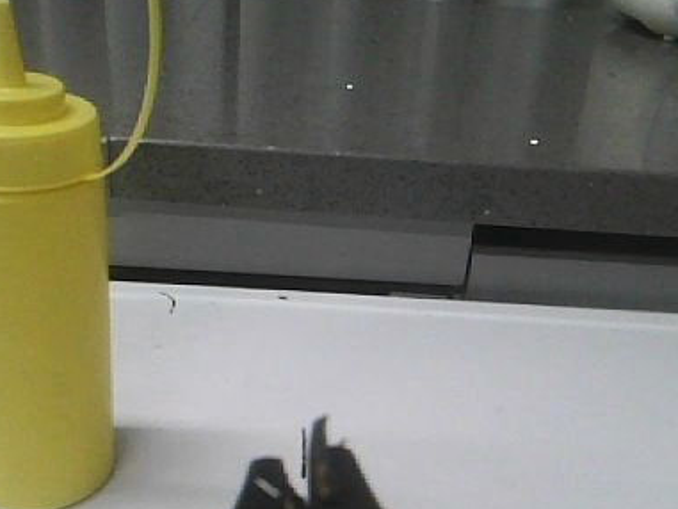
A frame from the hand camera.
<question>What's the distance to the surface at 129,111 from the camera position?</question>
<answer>roughly 567 millimetres</answer>
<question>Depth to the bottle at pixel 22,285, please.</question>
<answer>roughly 304 millimetres</answer>
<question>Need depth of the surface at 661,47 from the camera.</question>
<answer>roughly 908 millimetres</answer>
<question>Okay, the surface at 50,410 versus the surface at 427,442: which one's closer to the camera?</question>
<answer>the surface at 50,410</answer>
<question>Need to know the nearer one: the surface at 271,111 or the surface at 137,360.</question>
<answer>the surface at 137,360</answer>
